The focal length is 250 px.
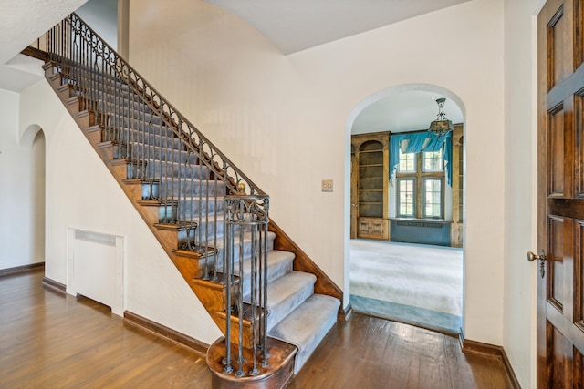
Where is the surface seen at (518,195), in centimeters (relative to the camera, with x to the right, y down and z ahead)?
(146, 1, 163)

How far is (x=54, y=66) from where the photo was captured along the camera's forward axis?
3.26 m

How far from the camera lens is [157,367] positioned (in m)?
1.86

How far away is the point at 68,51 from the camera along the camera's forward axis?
3588 mm

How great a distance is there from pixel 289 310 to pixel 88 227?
2512 millimetres

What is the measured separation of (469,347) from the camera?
2.03m

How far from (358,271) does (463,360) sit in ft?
7.62

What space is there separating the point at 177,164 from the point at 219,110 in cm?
93

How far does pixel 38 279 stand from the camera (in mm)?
3633

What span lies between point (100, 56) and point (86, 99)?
30.4 inches

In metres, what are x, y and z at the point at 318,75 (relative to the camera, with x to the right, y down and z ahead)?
(0.29, -1.27, 2.68)

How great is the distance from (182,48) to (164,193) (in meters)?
2.66

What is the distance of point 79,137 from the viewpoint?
2.92 metres

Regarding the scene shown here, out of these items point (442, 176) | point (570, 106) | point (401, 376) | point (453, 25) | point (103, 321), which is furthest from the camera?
point (442, 176)

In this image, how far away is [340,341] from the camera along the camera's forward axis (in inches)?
86.4

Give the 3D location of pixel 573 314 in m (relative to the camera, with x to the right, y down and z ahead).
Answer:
(1.08, 0.46, 0.97)

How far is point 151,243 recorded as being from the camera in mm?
2273

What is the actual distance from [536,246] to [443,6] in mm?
1990

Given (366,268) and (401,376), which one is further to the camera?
(366,268)

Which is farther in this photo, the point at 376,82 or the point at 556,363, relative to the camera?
the point at 376,82

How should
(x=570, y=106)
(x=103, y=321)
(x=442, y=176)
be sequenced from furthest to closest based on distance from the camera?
1. (x=442, y=176)
2. (x=103, y=321)
3. (x=570, y=106)

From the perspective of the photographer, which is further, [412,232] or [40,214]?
[412,232]

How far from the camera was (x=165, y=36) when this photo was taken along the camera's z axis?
158 inches
